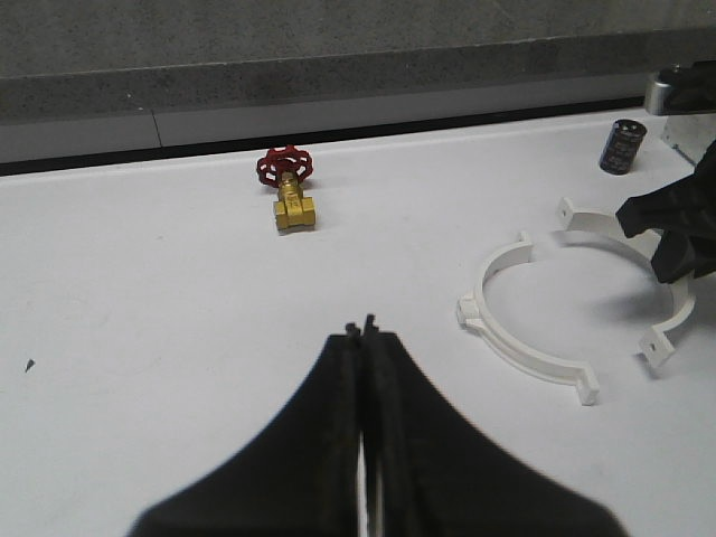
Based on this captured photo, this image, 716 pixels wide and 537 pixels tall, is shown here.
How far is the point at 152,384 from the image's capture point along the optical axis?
14.49 inches

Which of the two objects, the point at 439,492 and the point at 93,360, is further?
the point at 93,360

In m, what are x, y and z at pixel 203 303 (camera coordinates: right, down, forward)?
(-0.119, 0.046, 0.420)

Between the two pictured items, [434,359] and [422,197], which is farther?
[422,197]

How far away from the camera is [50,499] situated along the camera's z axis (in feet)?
1.026

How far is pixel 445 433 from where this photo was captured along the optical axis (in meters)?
0.080

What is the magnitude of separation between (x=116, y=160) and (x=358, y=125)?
24.7cm

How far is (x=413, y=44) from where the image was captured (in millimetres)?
540

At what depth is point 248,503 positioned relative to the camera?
0.061m

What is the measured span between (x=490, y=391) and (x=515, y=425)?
0.027 m

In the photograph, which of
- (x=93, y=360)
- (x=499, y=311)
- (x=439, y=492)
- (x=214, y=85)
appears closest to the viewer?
(x=439, y=492)

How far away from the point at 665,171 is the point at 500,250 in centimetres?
23.7

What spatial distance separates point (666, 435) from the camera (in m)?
0.348

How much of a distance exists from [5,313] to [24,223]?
104 millimetres

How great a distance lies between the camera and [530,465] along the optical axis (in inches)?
13.02

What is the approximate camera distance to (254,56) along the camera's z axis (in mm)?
509

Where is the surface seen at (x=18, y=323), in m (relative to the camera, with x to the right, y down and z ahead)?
(-0.248, 0.058, 0.403)

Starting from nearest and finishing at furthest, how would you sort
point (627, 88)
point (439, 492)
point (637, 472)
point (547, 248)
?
point (439, 492)
point (637, 472)
point (547, 248)
point (627, 88)

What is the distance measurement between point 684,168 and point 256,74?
0.434 m

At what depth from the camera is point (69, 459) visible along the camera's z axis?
33.0 centimetres

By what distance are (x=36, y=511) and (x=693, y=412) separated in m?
0.403

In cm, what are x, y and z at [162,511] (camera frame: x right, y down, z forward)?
(-2.1, 2.8, 5.9)

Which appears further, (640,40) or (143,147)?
(640,40)
